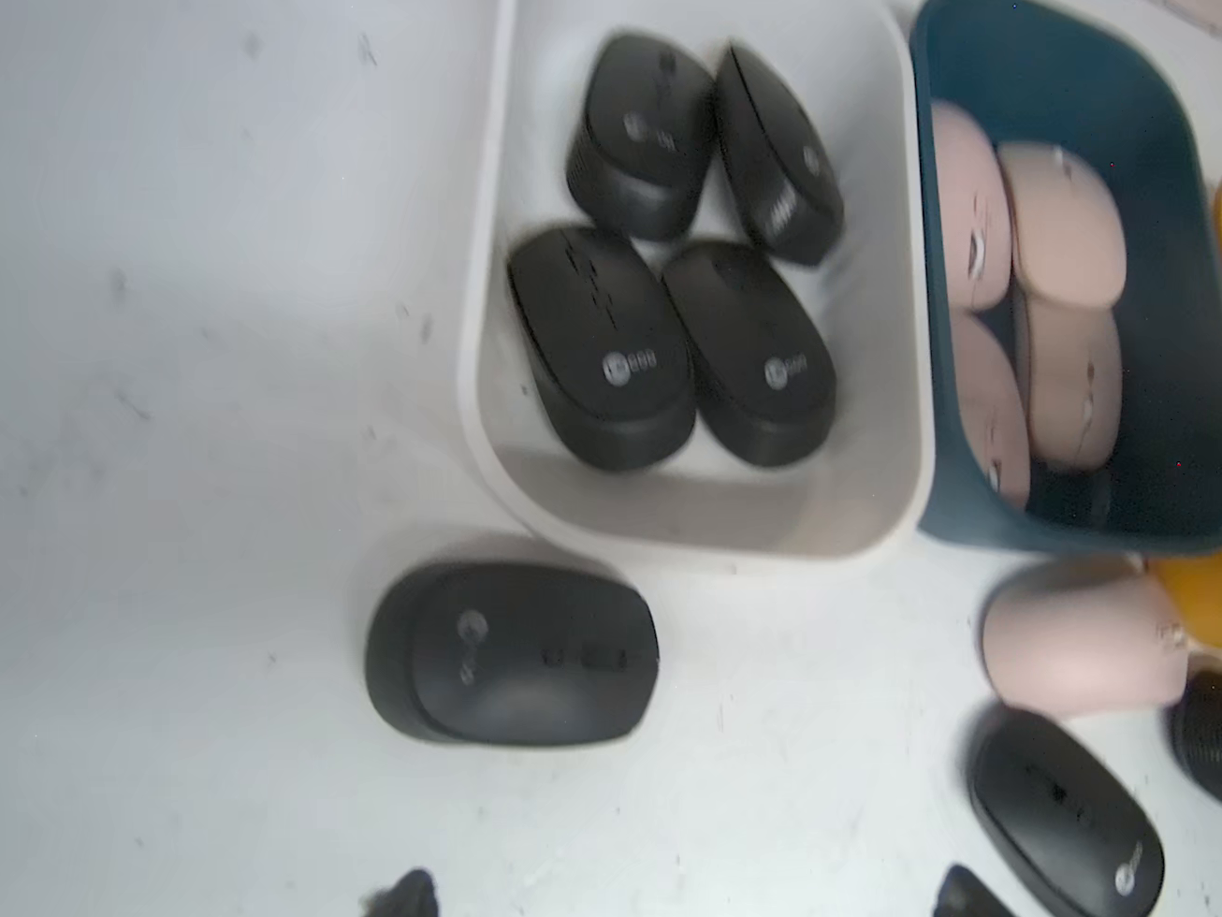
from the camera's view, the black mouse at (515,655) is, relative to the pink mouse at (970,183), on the left.
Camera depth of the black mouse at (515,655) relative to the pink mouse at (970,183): closer.
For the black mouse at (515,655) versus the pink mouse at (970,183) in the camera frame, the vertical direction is down.
